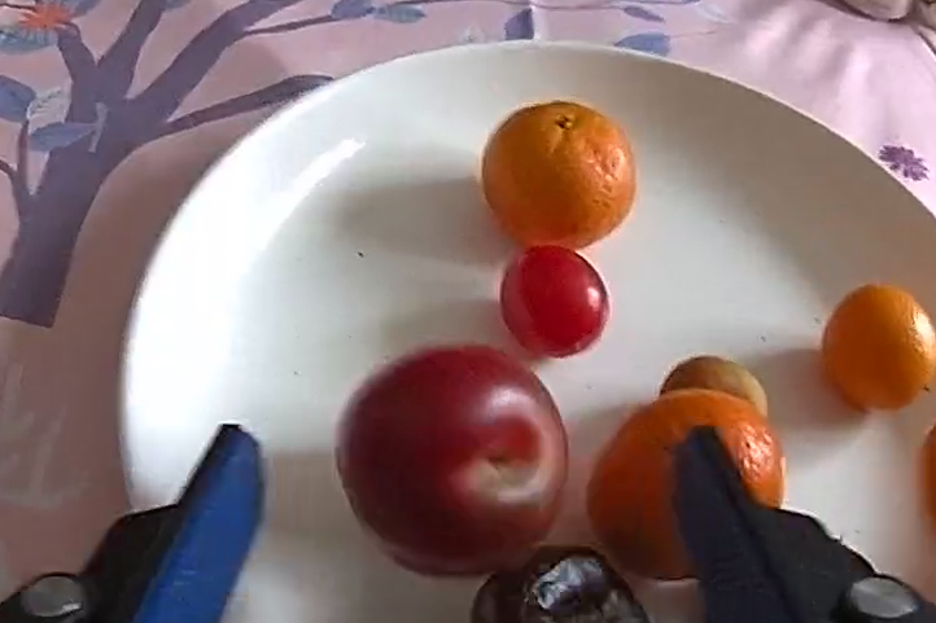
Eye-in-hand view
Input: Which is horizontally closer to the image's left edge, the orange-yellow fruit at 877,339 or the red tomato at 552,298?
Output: the red tomato
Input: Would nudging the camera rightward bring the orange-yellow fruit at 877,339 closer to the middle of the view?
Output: yes
